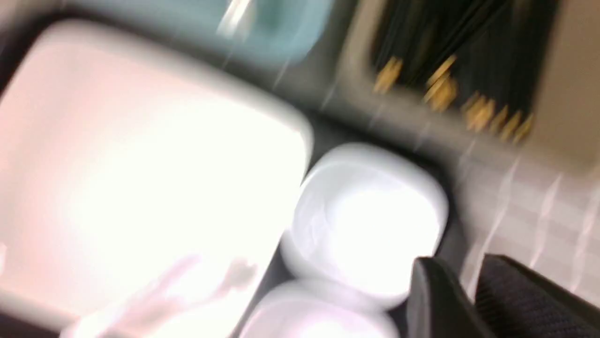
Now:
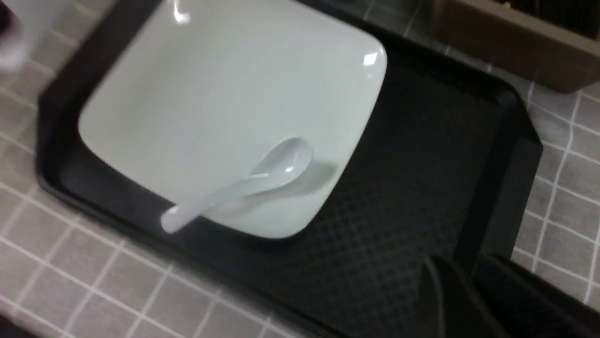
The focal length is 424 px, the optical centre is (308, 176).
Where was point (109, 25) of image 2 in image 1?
out of view
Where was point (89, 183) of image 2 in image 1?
out of view
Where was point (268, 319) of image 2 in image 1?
out of view
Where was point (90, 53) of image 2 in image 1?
out of view
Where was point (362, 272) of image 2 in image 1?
out of view
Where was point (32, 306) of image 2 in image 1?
out of view
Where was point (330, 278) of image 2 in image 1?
out of view
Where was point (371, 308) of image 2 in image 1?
out of view
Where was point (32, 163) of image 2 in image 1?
out of view
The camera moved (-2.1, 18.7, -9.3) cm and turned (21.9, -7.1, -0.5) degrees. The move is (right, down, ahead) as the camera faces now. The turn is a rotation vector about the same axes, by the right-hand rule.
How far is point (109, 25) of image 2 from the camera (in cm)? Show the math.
Same point in image 1: out of view, so can't triangulate
Estimated depth ≈ 41.9 cm
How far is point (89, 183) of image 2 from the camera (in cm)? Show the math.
Same point in image 1: out of view, so can't triangulate
Estimated depth ≈ 39.0 cm
